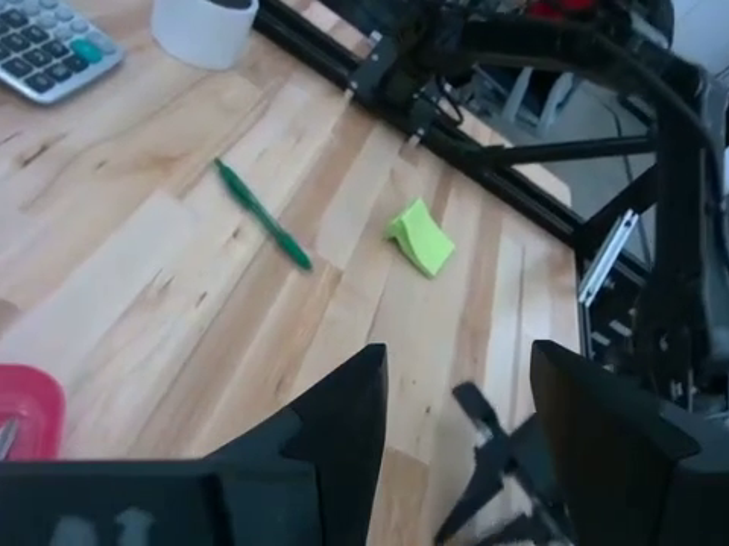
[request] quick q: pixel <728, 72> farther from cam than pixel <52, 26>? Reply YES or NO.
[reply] YES
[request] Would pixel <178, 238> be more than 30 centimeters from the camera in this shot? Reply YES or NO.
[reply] YES
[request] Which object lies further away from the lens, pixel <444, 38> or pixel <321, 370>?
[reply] pixel <444, 38>
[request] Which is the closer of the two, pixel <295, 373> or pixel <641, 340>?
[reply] pixel <641, 340>
